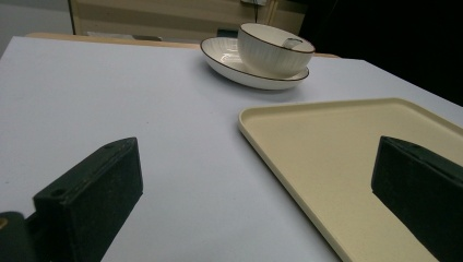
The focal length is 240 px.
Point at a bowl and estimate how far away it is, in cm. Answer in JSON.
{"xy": [275, 52], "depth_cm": 30.6}
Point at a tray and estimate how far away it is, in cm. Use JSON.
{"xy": [313, 140], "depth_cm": 27.1}
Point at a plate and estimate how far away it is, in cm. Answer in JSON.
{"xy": [218, 47], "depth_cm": 41.5}
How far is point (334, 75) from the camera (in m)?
0.500
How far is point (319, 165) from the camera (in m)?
0.234
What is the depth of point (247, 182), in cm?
19.5
